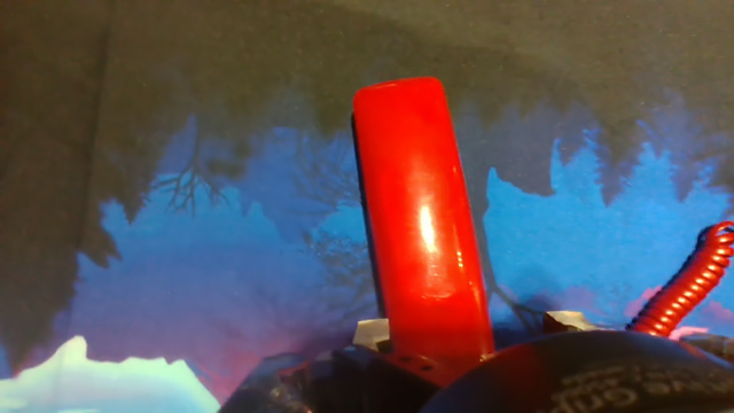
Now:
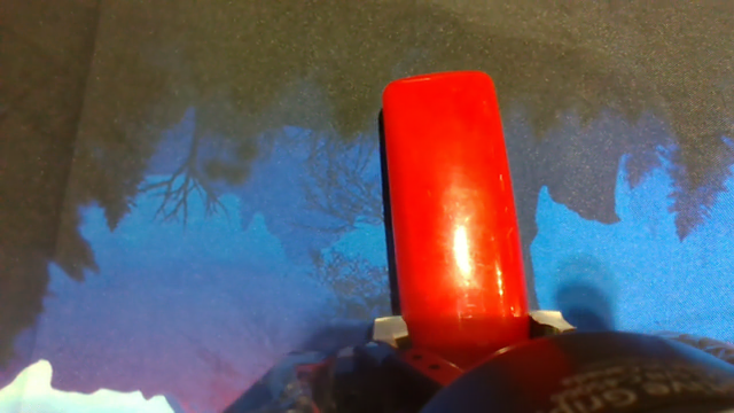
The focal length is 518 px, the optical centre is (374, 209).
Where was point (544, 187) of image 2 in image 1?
[492, 168]
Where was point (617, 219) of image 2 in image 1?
[553, 192]
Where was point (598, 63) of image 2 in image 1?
[532, 64]
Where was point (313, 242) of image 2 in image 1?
[303, 224]
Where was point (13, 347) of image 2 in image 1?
[49, 326]
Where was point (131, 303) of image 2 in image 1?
[151, 283]
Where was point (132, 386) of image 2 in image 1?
[157, 354]
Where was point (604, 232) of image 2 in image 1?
[543, 203]
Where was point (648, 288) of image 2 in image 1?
[580, 247]
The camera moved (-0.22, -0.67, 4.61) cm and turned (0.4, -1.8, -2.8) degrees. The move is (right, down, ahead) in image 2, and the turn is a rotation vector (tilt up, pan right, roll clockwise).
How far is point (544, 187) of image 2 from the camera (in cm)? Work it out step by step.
Same point in image 1: (492, 168)
Lens distortion: small
Without the rotation = (492, 168) rotated by (-0.4, 1.8, 2.8) degrees = (511, 178)
Parallax in x = 511 - 544 = -33 px
Pixels from centre = 511 - 374 = 137 px
Depth = (focal length * move right - pixels from centre * move ahead) / parallax = (518 * (-0.22) - 137 * 4.61) / (-33) = (-113.96 - 631.57) / (-33) = -745.53 / (-33) = 22.6 cm
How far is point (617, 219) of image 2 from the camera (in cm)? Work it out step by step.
Same point in image 1: (553, 192)
Lens distortion: small
Without the rotation = (553, 192) rotated by (-0.4, 1.8, 2.8) degrees = (572, 205)
Parallax in x = 572 - 617 = -45 px
Pixels from centre = 572 - 374 = 198 px
Depth = (focal length * move right - pixels from centre * move ahead) / parallax = (518 * (-0.22) - 198 * 4.61) / (-45) = (-113.96 - 912.78) / (-45) = -1026.74 / (-45) = 22.8 cm
